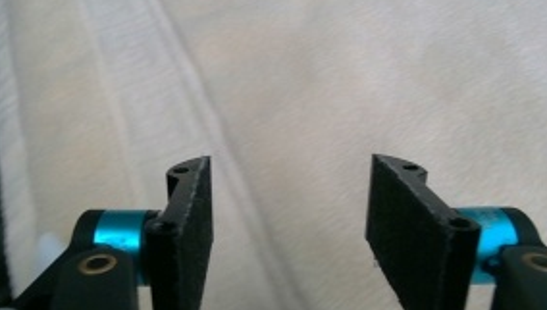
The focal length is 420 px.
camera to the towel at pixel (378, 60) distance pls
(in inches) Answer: 8.2 in
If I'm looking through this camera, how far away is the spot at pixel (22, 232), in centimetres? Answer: 16.3 cm
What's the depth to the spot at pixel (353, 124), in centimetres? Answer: 18.6 cm
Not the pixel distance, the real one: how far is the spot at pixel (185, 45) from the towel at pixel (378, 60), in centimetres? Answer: 10.0 cm
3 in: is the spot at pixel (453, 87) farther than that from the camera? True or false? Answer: True
